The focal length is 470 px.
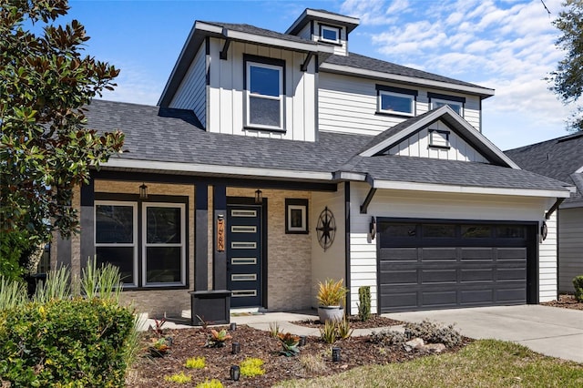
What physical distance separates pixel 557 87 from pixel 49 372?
81.9 ft

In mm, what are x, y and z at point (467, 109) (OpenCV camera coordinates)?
(5710, -2730, 15367)

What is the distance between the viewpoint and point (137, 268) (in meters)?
10.4

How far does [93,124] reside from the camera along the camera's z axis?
10.1 meters

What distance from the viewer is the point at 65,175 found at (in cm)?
627

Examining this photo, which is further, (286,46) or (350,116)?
(350,116)

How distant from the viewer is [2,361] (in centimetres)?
436

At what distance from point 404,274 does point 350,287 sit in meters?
1.56

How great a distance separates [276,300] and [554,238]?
7731mm

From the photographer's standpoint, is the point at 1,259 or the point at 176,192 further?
the point at 176,192

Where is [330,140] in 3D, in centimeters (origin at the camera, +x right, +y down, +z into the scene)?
(103, -142, 1263)

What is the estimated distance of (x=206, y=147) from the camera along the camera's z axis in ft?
33.7

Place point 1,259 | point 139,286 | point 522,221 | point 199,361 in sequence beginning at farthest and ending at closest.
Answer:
point 522,221 → point 139,286 → point 1,259 → point 199,361

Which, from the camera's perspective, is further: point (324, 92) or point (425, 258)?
point (324, 92)

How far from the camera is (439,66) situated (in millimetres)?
9344

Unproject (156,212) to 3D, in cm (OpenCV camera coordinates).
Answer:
(-306, 42, 1072)

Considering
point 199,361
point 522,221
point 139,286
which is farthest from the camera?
point 522,221

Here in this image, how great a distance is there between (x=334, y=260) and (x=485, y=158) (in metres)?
5.72

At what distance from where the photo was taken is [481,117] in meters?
15.6

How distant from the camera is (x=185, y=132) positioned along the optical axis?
10.9 meters

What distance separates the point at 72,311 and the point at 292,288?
24.3 ft

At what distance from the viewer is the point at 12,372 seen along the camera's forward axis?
437cm

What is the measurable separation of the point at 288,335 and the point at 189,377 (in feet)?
5.59
